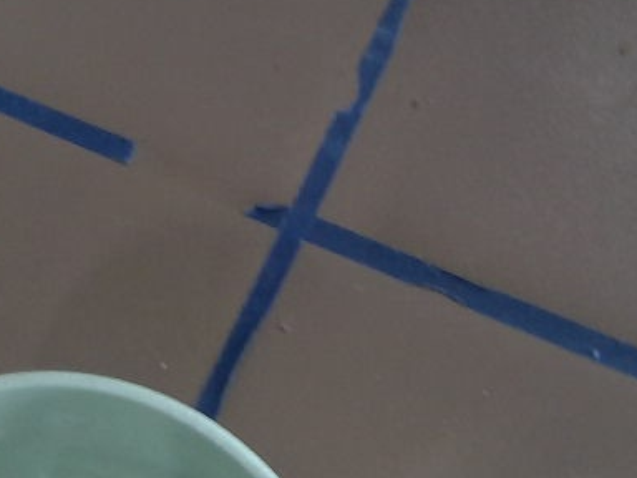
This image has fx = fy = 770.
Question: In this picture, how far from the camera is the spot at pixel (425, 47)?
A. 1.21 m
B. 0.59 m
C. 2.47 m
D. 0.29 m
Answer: D

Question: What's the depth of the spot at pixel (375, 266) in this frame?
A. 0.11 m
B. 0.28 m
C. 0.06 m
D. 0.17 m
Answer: B

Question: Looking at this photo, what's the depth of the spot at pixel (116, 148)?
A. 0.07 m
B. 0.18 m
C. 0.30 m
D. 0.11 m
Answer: C

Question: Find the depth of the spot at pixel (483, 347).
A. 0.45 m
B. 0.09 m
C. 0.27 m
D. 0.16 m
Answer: C

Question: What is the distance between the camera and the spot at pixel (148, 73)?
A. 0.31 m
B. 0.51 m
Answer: A

